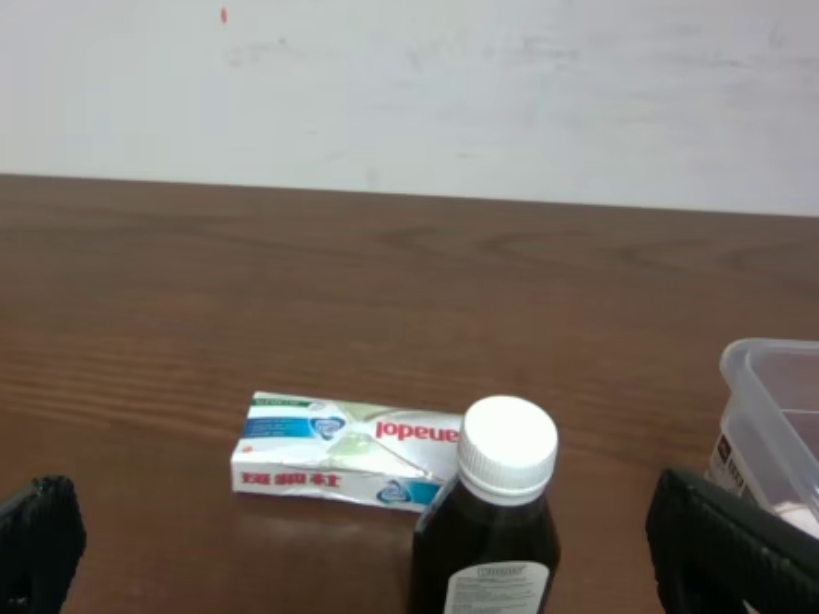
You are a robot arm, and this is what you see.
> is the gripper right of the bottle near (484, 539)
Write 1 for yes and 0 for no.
0
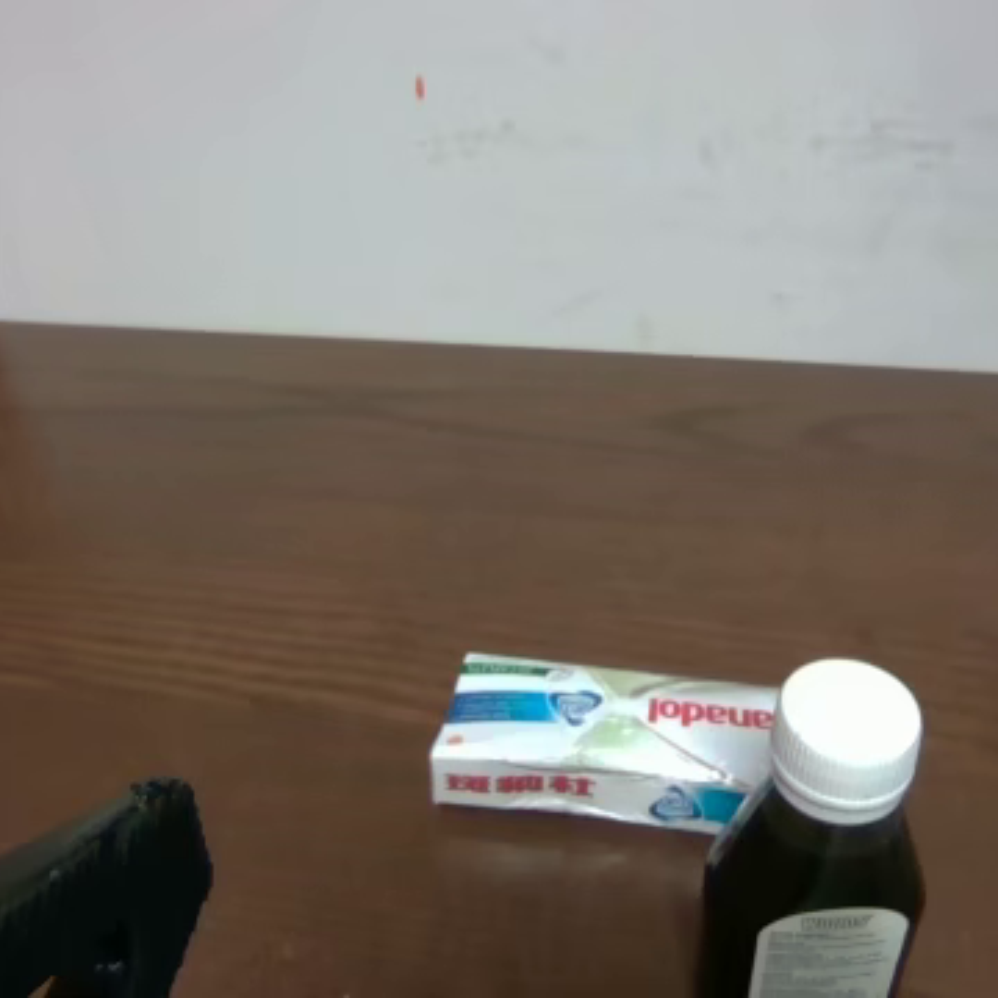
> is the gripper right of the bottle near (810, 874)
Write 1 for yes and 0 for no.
0
